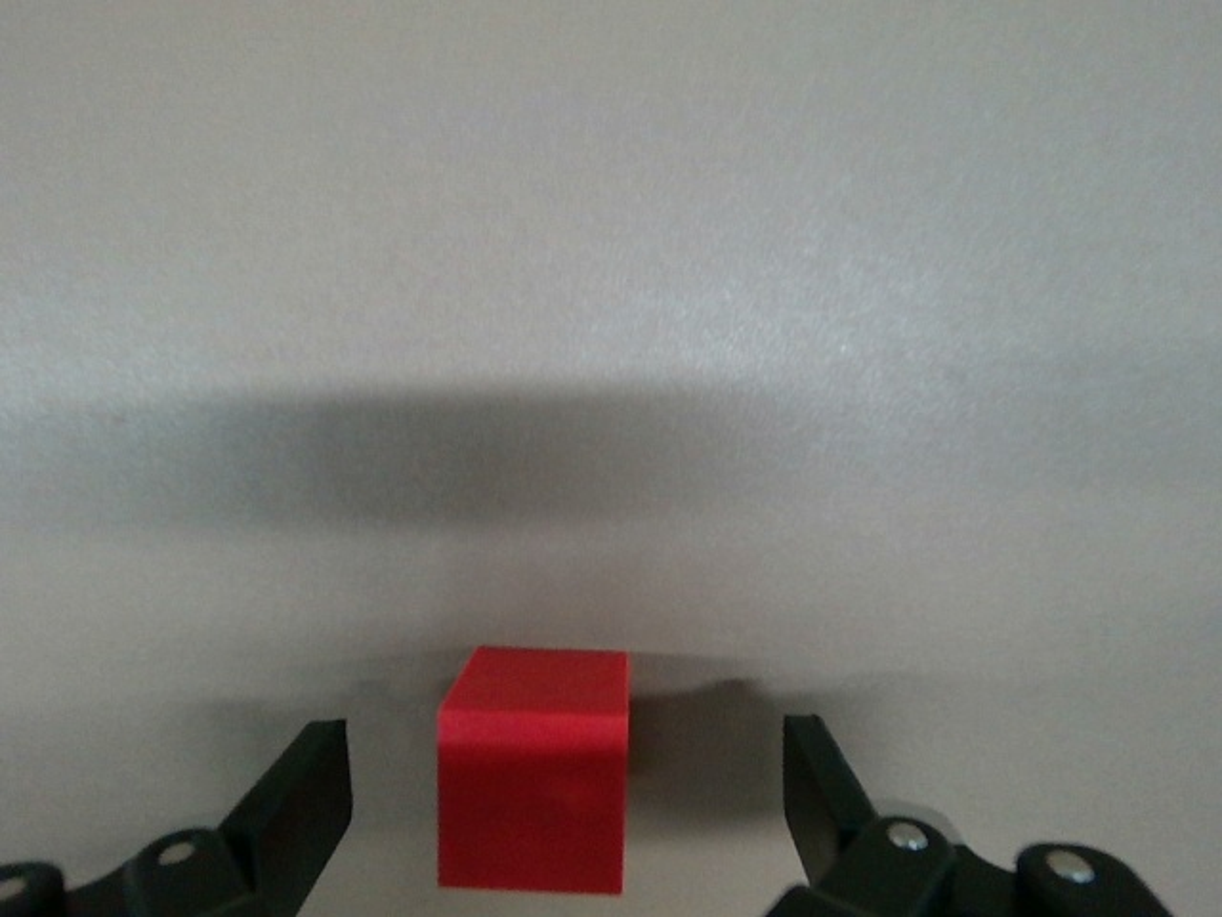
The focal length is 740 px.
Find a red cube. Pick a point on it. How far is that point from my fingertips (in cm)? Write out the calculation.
Where the fingertips would meet: pixel (567, 730), depth ≈ 16.4 cm
Red cube: pixel (535, 765), depth ≈ 13.0 cm
Forward = object depth - fingertip depth = 13.0 - 16.4 = -3.4 cm
Right of the fingertips ≈ -0.3 cm
Down from the fingertips ≈ -0.6 cm
Total distance = √(forward² + right² + down²) = √((-3.4)² + (-0.3)² + (-0.6)²) = 3.5 cm
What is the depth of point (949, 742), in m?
0.163
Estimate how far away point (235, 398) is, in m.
0.158
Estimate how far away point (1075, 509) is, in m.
0.158
